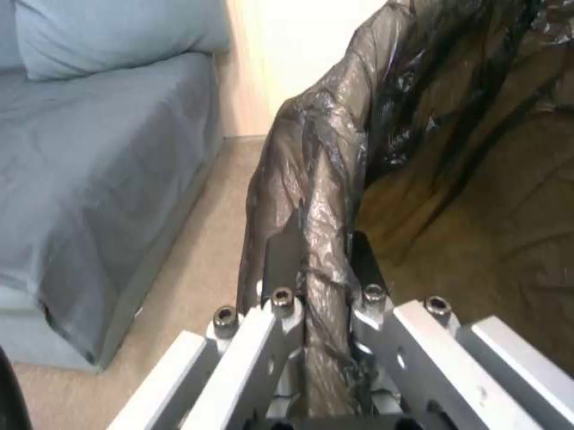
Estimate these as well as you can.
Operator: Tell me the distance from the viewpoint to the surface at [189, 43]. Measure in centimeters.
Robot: Depth: 91.6 centimeters.
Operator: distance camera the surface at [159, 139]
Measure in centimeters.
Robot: About 69.8 centimeters.
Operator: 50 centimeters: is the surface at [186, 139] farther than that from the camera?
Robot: yes
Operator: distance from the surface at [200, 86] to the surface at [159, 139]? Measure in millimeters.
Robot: That's roughly 272 millimeters.
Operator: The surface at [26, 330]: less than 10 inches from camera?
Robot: no
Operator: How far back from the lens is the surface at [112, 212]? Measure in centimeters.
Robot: I'd say 53.9 centimeters.
